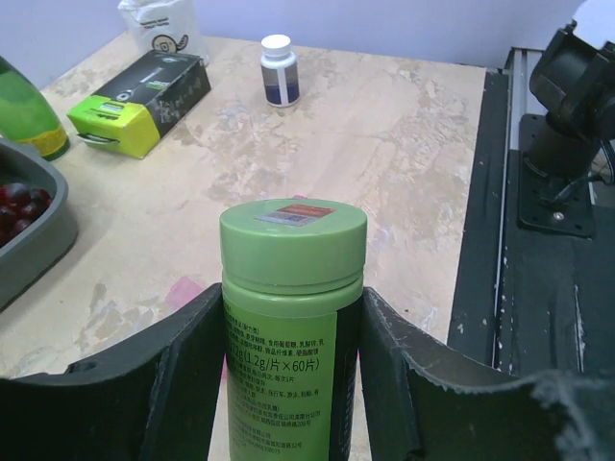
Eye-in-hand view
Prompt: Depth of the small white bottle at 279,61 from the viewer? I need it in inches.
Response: Depth: 19.8 inches.

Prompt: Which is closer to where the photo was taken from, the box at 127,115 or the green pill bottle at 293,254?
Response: The green pill bottle sits closer.

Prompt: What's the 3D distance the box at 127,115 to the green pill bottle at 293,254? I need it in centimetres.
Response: 46.0 centimetres

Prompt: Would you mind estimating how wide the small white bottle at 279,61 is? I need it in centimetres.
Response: Probably around 4.7 centimetres.

